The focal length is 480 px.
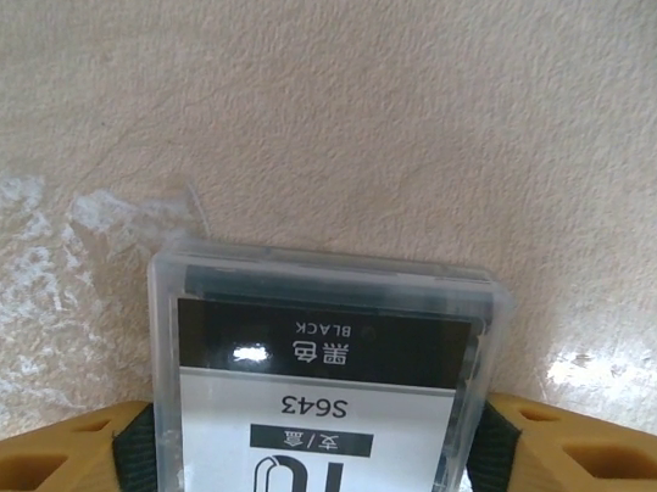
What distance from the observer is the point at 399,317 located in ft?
0.24

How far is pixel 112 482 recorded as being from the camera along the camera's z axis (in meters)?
0.07

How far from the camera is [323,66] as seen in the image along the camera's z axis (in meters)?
0.07

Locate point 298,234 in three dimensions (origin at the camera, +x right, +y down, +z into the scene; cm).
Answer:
(-0.5, -0.2, 7.7)

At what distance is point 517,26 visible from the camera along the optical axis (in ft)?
0.22

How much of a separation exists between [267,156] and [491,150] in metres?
0.03

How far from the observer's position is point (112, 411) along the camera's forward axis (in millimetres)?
83

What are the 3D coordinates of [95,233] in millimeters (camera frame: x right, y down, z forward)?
(-39, -2, 77)

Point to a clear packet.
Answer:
(322, 392)

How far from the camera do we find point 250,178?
0.242 ft

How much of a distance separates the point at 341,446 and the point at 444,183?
0.05 metres

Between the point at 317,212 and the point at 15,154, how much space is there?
1.90 inches

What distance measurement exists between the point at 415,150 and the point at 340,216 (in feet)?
0.05

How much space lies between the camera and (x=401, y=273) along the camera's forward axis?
7.6 cm

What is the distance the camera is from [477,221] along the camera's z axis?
0.253ft
